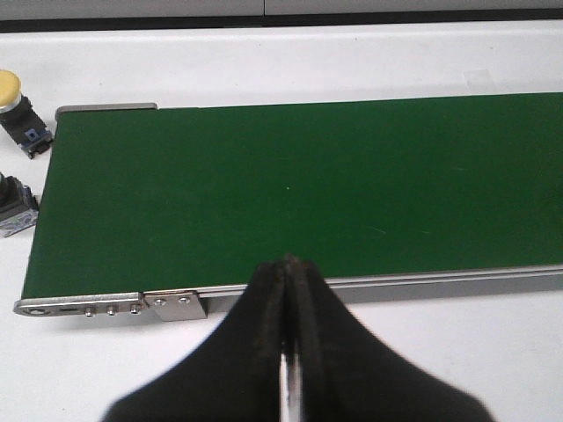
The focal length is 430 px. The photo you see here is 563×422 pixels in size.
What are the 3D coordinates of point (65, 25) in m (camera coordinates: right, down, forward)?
(-0.242, -0.186, 0.485)

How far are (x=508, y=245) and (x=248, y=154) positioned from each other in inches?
7.74

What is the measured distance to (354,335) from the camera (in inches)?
3.10

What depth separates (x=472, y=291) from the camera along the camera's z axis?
35.8 cm

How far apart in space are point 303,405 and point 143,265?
0.765 ft

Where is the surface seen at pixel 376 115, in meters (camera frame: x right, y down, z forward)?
(0.077, -0.062, 0.353)

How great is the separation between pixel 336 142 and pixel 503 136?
0.134m

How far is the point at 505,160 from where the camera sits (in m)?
0.335

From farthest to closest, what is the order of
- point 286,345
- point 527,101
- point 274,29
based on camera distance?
point 274,29
point 527,101
point 286,345

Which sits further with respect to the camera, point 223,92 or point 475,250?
point 223,92

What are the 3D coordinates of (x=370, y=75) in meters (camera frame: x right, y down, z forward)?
(0.095, -0.125, 0.465)

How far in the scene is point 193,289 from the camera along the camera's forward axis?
282mm

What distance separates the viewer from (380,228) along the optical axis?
0.305 m

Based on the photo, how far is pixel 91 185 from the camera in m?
0.315

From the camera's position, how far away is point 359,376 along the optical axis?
0.066 meters

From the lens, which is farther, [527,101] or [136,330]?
[527,101]

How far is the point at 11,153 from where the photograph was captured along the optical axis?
1.318ft

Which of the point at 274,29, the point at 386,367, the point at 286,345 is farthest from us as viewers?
the point at 274,29

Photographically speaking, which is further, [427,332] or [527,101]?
[527,101]

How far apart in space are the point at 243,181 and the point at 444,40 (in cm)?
31.9

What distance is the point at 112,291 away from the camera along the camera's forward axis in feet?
0.913

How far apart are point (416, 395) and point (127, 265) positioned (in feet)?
0.842

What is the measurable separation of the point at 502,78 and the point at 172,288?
1.331ft
